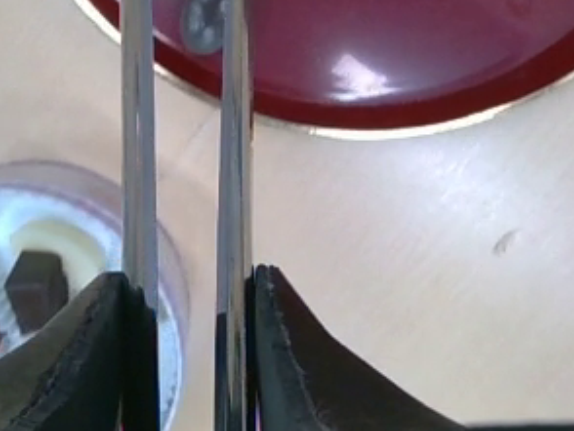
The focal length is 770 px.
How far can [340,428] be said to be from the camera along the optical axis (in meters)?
0.08

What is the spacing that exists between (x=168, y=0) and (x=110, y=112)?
5.4cm

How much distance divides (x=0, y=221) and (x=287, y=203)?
0.12 m

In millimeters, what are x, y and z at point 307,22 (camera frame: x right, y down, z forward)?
(8, -81, 324)

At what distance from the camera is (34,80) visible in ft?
1.06

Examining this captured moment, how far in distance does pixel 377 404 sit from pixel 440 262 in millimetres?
279

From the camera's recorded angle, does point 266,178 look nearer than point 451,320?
Yes

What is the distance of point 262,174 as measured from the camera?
339 millimetres

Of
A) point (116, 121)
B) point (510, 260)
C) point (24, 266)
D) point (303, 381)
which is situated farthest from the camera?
point (510, 260)

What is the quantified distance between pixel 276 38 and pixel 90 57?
0.261 feet

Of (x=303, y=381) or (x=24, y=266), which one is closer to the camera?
(x=303, y=381)

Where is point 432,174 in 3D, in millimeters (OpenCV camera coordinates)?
(63, -18, 347)

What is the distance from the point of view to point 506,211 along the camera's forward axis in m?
0.35

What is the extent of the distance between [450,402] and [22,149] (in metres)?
0.23

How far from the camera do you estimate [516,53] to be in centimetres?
33.6

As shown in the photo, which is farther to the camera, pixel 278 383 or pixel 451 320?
pixel 451 320

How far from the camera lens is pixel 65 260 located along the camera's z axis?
1.025 ft

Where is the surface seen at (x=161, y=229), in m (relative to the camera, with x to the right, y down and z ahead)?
(-0.056, 0.006, 0.335)

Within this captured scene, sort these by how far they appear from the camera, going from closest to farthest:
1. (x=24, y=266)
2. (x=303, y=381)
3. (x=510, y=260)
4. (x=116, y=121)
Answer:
(x=303, y=381), (x=24, y=266), (x=116, y=121), (x=510, y=260)

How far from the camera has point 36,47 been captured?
31.9 cm

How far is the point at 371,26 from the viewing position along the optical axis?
32.7 centimetres

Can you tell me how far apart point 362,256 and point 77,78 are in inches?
5.83

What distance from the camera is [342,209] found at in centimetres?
34.6
